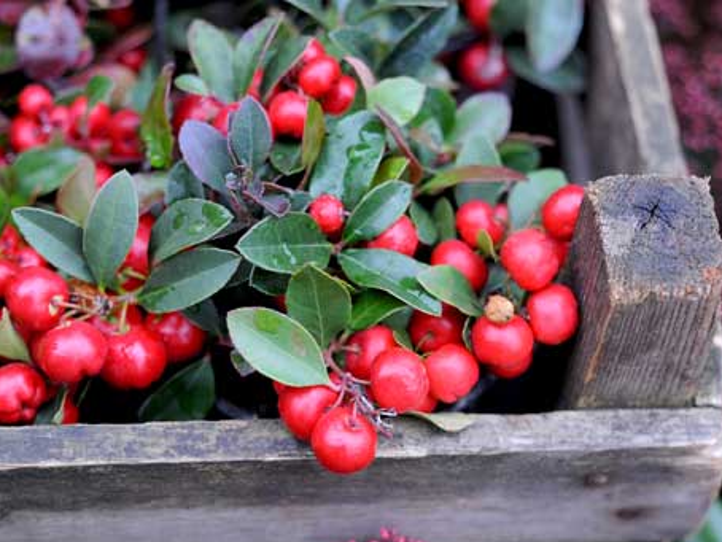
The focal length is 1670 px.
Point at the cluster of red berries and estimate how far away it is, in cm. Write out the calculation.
Position in the image: (441, 334)
Edges: (301, 439), (581, 197)
Size in pixels = √((581 - 301)² + (439 - 197)²) = 370 px
True size ≈ 6.6 cm
Distance = focal length × true size / size in pixels = 1670 × 6.6 / 370 = 29.8 cm
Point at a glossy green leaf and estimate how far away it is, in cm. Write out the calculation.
Position in the image: (277, 347)
Edges: (229, 313), (328, 380)
Size in pixels = √((328 - 229)² + (380 - 313)²) = 120 px
True size ≈ 2.1 cm
Distance = focal length × true size / size in pixels = 1670 × 2.1 / 120 = 29.2 cm
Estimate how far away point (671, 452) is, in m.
0.311
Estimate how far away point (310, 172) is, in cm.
31.5
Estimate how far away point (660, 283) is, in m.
0.287
